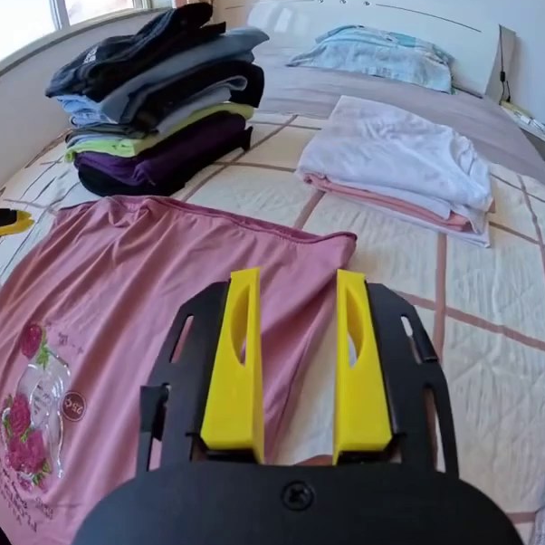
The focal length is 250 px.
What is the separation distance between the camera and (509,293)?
0.695ft

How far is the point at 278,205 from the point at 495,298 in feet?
0.950

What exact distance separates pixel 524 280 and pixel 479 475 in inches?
9.71

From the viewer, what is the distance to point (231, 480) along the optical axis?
42mm

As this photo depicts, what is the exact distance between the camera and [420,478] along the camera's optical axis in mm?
37

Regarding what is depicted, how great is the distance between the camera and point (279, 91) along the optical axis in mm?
707

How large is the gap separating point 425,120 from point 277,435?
1.694 feet

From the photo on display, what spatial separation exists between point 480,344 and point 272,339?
0.203 metres

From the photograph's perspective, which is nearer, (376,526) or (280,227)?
(376,526)

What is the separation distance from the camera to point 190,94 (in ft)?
1.098

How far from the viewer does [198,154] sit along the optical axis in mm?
389

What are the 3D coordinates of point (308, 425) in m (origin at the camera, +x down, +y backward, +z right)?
(0.116, -0.168, 0.025)

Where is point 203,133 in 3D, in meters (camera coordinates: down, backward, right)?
(-0.230, -0.386, -0.118)

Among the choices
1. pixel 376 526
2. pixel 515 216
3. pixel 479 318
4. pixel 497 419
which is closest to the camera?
pixel 376 526

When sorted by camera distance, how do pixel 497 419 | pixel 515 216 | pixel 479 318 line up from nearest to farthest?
pixel 497 419, pixel 479 318, pixel 515 216

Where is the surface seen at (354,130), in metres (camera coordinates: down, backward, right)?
(-0.228, -0.358, 0.122)

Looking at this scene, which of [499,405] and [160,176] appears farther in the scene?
[160,176]

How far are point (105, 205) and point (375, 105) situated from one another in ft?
1.596

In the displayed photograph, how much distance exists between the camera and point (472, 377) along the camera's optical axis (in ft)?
0.551

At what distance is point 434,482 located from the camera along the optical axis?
3.5 cm

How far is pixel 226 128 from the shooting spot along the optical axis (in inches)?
16.11

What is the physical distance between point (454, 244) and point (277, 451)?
11.79 inches

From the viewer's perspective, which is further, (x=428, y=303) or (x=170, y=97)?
(x=170, y=97)
